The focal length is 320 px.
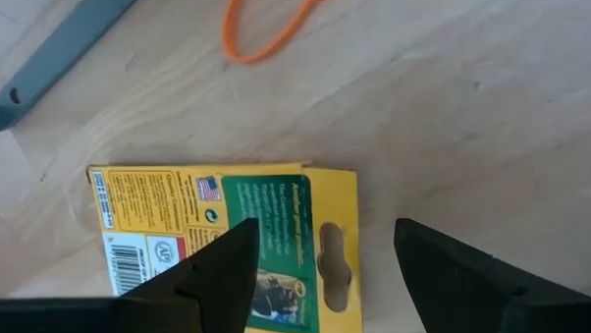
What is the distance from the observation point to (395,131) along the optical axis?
10.5cm

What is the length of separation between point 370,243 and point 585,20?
0.294 ft

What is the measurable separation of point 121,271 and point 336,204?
0.354 feet

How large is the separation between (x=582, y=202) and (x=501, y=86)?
1.67 inches

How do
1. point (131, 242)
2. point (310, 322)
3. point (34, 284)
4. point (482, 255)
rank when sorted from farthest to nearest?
point (34, 284) > point (131, 242) > point (310, 322) > point (482, 255)

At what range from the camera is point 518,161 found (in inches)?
3.76

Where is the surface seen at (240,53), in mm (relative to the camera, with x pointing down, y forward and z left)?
(-41, 117, 20)

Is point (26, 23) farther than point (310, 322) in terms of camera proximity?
Yes

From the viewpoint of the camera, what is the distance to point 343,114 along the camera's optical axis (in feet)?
0.360

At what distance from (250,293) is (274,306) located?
0.034m

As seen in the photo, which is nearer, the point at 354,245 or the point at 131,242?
the point at 354,245

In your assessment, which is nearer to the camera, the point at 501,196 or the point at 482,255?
the point at 482,255

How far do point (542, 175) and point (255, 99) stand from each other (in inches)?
3.81

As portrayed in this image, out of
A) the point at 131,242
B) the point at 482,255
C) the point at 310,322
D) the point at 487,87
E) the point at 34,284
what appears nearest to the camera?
the point at 482,255

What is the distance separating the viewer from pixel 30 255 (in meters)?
0.188

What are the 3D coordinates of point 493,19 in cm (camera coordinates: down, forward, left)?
(-4.2, 9.0, -5.6)

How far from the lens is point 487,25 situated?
0.091 m

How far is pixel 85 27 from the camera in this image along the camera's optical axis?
5.17 inches

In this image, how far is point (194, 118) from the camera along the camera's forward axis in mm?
130

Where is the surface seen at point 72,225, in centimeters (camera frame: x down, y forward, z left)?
(3.2, 17.0, 12.0)

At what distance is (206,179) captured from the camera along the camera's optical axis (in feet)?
0.390

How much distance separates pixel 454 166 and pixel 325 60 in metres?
0.055

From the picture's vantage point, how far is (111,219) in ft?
0.458
